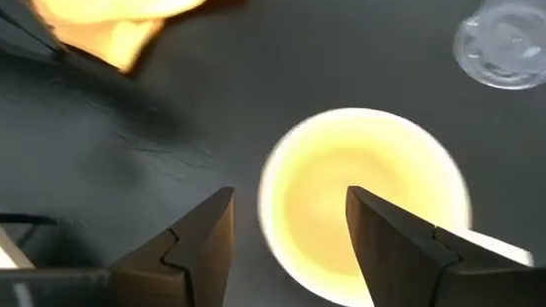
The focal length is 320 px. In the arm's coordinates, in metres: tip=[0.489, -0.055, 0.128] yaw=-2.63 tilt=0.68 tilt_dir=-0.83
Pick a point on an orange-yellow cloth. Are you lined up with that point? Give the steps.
Orange-yellow cloth: pixel (104, 4)
Where the gripper would land if it went straight down: (308, 226)
Offset right in the picture ≈ -0.149 m
Offset up in the picture ≈ 0.167 m
Picture right, in the arm's axes = (cos(yaw), sin(yaw)) = (cos(-2.63), sin(-2.63)) = (-0.872, -0.490)
Picture up, in the arm's axes = (-sin(yaw), cos(yaw)) = (0.490, -0.872)
Move = offset right × picture right + offset up × picture up = -0.149 × (-0.872, -0.490) + 0.167 × (0.490, -0.872) = (0.212, -0.073) m
Goal = tip + move = (0.489, -0.055) + (0.212, -0.073) = (0.701, -0.128) m
Distance to move = √(0.212² + (-0.073)²) = 0.224 m
Lined up (within 0.02 m)? 0.224 ≥ 0.02, so no
